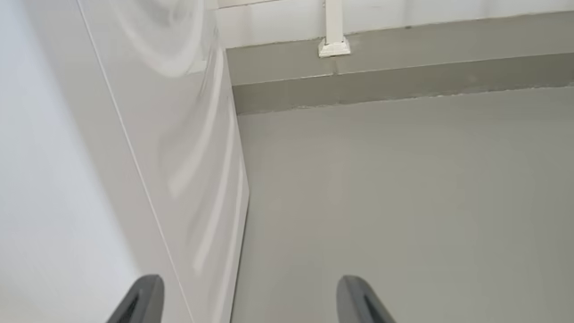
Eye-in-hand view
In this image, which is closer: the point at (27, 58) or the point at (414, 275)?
The point at (27, 58).
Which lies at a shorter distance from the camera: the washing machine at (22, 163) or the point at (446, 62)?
The washing machine at (22, 163).
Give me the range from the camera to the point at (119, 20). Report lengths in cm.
30.5 cm.
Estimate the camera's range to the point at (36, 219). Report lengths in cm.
26.6 cm.
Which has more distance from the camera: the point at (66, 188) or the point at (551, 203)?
The point at (551, 203).
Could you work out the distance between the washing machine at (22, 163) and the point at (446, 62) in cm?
100.4 cm.
